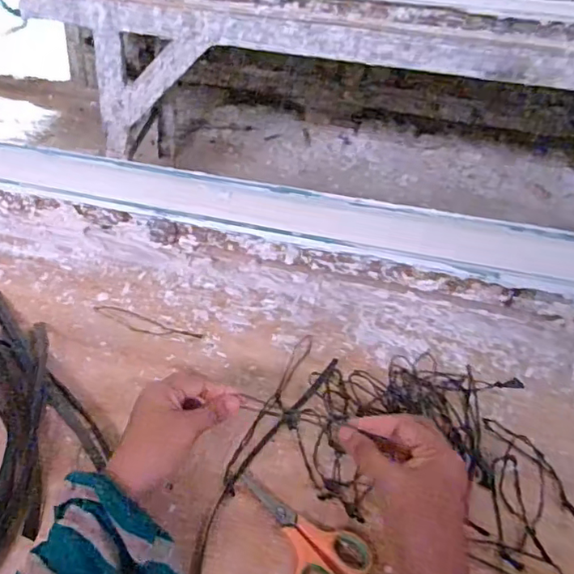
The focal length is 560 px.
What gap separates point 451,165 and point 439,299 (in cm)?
182.9

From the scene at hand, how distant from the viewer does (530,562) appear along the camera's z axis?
492 millimetres

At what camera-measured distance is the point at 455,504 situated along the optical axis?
16.49 inches

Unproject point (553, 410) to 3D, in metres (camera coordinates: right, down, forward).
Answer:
(0.233, 0.118, 0.597)

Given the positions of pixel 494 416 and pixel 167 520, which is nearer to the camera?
pixel 167 520

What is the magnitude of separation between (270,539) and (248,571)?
0.031m

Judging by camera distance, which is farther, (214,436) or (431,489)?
(214,436)

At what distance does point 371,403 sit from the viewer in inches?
22.14

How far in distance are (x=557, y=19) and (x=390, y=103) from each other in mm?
1015

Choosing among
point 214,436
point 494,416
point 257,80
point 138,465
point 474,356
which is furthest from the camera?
point 257,80

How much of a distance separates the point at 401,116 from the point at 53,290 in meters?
1.993

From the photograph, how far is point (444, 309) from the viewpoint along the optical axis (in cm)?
68.8

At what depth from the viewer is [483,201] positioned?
8.018 ft

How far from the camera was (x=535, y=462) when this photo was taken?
0.552 metres

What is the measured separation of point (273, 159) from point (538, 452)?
6.442ft

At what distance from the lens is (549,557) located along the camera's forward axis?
49.8 centimetres

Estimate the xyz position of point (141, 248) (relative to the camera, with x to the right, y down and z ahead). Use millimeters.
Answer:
(-186, -46, 672)

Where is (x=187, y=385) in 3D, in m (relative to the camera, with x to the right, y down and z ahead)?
(-0.085, 0.081, 0.443)

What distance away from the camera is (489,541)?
50.2 cm

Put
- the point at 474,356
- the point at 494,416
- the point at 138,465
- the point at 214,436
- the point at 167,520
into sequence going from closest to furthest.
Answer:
the point at 138,465
the point at 167,520
the point at 214,436
the point at 494,416
the point at 474,356

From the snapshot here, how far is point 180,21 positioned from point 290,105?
104.7 cm

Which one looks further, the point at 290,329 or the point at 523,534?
the point at 290,329

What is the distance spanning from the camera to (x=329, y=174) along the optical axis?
244.3cm
